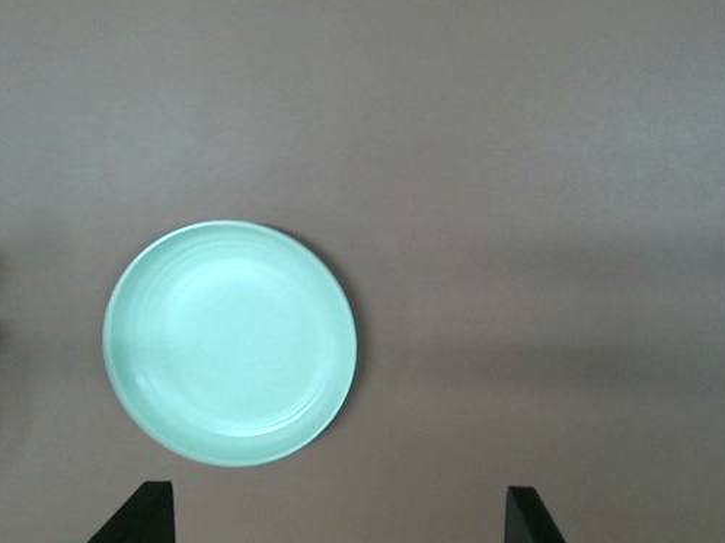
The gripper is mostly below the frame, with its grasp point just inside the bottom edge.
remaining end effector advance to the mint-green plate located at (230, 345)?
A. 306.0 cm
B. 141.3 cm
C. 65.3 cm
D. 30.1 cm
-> D
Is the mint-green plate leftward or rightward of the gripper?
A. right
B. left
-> B
